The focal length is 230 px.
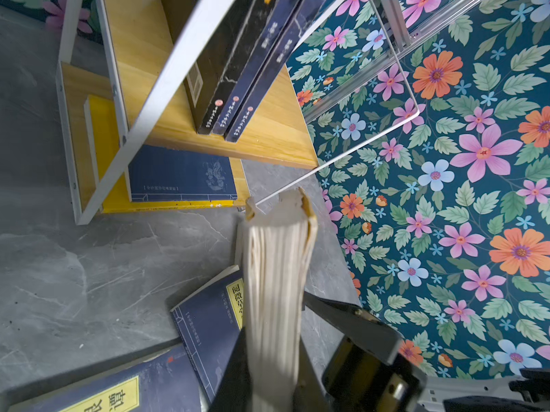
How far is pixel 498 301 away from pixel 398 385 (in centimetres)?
75.5

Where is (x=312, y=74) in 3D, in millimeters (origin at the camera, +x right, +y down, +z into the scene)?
(116, -385, 722)

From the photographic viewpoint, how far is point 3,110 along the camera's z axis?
27.2 centimetres

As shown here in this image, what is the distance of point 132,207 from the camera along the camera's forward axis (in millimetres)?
300

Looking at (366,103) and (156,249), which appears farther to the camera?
(366,103)

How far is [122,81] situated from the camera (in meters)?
0.167

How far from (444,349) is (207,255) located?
2.680 ft

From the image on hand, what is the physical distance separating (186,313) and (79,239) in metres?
0.163

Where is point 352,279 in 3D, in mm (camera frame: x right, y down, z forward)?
(301, 270, 898)

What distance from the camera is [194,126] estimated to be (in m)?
0.206

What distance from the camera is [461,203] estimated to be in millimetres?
686

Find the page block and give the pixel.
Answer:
(277, 256)

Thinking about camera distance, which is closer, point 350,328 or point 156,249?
point 350,328

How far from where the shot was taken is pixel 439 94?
0.695m

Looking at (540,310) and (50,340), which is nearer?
(50,340)

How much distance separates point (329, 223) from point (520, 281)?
1.744 ft

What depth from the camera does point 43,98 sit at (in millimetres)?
306

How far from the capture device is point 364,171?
84.0 centimetres
